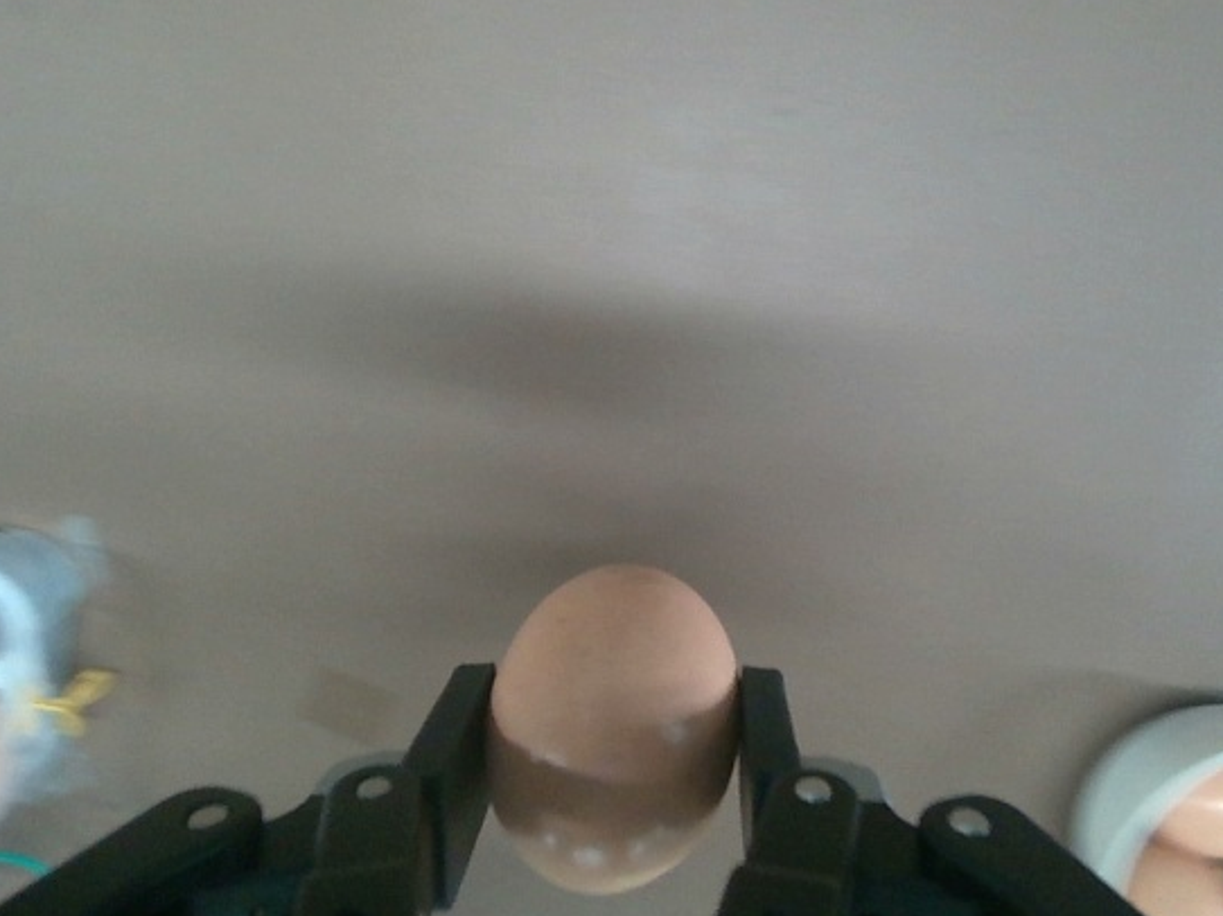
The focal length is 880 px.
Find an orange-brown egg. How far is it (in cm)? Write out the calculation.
Location: (617, 725)
Edges: (607, 892), (618, 565)
Apparent size = √((618 − 607)² + (892 − 565)²) = 327 px
Real size ≈ 5.3 cm
Distance = focal length × real size ÷ apparent size = 880 × 5.3 ÷ 327 = 14.3 cm
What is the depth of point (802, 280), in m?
0.295
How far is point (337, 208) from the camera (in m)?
0.290
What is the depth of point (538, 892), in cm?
32.8
